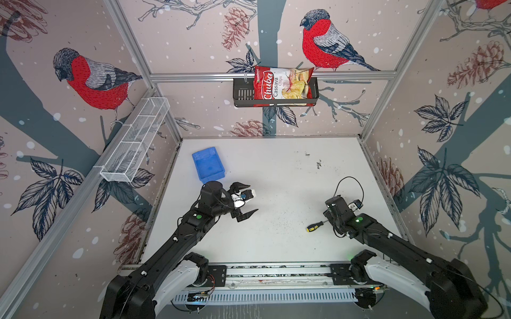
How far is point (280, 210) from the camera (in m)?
0.923
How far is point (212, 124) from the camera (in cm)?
121.6
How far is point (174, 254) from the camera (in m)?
0.483
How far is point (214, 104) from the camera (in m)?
1.088
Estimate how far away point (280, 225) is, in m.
0.875
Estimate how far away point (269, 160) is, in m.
1.110
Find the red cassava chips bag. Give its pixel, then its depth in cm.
(269, 83), 88.9 cm
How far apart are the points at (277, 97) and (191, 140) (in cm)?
66.3
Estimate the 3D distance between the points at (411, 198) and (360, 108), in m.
0.531
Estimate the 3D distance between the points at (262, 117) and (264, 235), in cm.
66.1
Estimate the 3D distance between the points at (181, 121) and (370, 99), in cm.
109.9
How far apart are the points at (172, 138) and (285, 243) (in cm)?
91.3
